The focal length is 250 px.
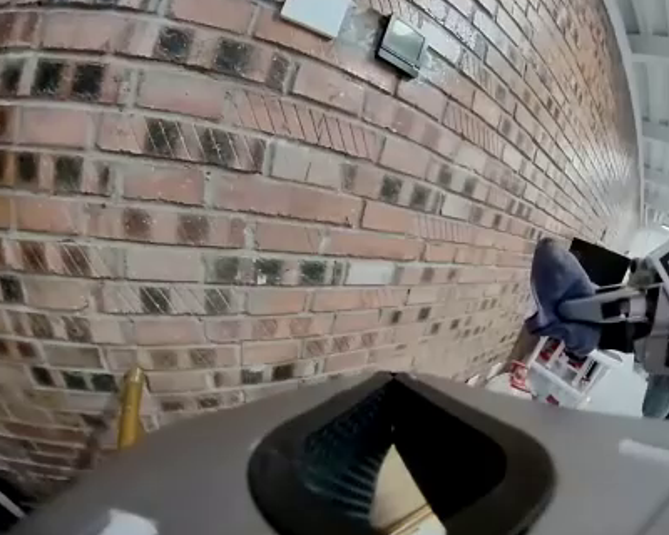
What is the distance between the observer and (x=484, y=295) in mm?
767

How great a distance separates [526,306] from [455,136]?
3.360 feet

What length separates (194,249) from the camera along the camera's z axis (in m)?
0.36

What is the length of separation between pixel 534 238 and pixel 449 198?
57.9cm

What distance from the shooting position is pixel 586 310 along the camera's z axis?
0.646 ft

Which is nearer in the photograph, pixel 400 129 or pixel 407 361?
pixel 400 129

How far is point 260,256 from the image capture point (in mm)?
407

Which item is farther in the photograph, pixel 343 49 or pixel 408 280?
pixel 408 280

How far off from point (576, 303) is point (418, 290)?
15.74 inches

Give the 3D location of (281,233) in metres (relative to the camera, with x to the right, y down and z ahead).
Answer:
(-0.085, -0.054, 0.405)

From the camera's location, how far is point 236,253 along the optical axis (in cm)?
39.0

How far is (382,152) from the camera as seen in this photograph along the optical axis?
0.41 metres

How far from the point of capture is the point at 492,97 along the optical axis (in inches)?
17.13

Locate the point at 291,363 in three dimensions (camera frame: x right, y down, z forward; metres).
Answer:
(-0.095, 0.206, 0.534)

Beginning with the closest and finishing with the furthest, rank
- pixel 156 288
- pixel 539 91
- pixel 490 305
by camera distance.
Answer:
pixel 156 288 < pixel 539 91 < pixel 490 305

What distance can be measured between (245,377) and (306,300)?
0.21 meters

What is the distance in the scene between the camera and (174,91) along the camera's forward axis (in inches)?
10.29

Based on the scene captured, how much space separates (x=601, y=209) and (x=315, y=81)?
2.04m

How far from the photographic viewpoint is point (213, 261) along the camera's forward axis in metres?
0.38

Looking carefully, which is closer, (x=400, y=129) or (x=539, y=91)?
(x=400, y=129)

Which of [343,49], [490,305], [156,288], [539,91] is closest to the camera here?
[343,49]

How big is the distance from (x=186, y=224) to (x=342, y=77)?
1.024ft

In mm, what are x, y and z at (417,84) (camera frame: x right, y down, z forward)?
(136, -327, 368)
